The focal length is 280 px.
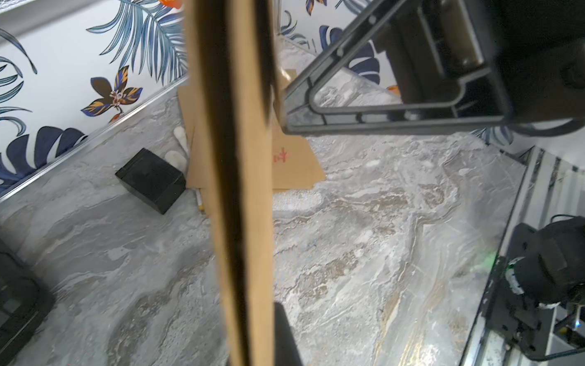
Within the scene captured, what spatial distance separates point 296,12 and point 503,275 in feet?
2.450

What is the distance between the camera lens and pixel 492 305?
46.6 centimetres

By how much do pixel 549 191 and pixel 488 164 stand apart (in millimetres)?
110

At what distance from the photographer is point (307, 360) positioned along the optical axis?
403 millimetres

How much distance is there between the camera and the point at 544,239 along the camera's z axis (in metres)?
0.424

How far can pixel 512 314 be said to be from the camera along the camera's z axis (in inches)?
17.94

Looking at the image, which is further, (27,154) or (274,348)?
(27,154)

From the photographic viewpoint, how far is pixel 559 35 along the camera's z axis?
0.337 feet

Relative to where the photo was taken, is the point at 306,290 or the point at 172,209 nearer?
the point at 306,290

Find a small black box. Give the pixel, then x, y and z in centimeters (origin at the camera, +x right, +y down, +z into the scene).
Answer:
(153, 180), at (-24.5, -0.5, 46.4)

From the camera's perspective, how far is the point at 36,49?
1.282 feet

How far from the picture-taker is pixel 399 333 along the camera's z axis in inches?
17.21

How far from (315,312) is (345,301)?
0.159 ft

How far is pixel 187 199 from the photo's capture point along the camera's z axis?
1.636 ft

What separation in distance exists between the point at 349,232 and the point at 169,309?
0.313 metres

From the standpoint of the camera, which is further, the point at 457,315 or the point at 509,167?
the point at 509,167

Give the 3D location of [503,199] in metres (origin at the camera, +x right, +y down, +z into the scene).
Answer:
(0.400, 0.028, 0.579)

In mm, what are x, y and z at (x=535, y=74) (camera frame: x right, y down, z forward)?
(85, -36, 105)
